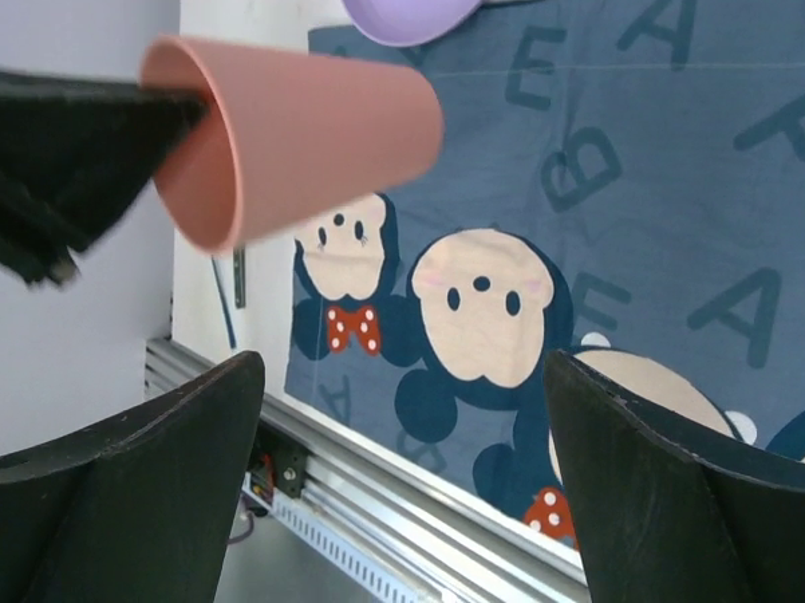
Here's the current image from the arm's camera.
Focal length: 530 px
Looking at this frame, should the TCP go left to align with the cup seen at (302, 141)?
Yes.

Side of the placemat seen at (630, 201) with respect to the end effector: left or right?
Confirmed: right.

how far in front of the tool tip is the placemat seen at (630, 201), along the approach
That'd be 19.7cm.

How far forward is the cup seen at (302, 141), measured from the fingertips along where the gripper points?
Still 9.7cm.

